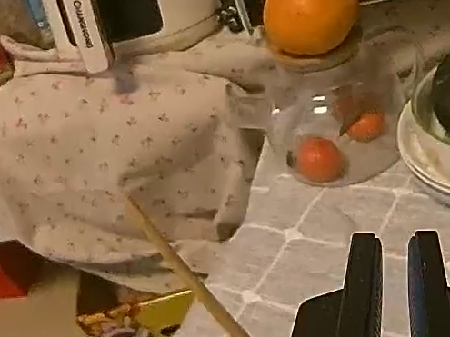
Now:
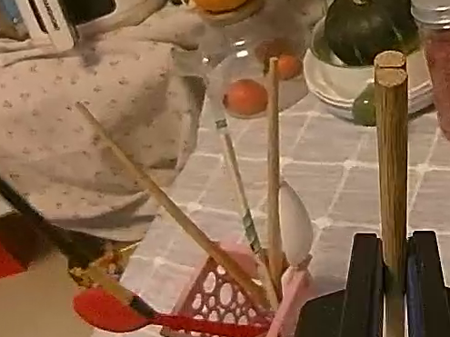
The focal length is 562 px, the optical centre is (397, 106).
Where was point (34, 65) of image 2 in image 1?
[57, 82]
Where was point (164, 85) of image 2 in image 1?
[212, 128]
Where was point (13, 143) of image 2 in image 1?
[23, 169]
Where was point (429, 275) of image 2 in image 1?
on the gripper
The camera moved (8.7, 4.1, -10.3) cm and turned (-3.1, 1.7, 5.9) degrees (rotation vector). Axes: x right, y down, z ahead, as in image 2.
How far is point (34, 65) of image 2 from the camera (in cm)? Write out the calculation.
In image 1: (57, 82)
Lens distortion: too large to triangulate
Depth ≈ 67.5 cm
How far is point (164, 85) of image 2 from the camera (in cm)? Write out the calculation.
In image 1: (212, 128)
Lens distortion: too large to triangulate
Depth ≈ 68.4 cm
